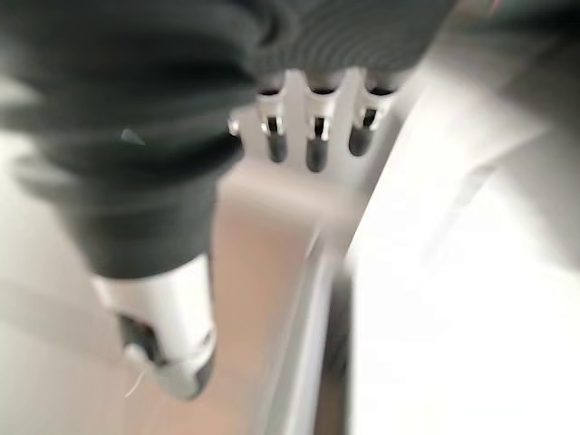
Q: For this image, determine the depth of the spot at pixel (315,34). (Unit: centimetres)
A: 6.2cm
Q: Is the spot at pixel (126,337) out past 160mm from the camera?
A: no
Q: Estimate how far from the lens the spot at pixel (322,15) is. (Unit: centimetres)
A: 5.7cm
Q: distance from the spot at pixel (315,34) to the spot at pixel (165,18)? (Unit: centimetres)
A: 3.3cm
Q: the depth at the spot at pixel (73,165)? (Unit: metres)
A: 0.052m
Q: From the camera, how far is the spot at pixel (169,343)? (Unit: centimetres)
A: 7.1cm
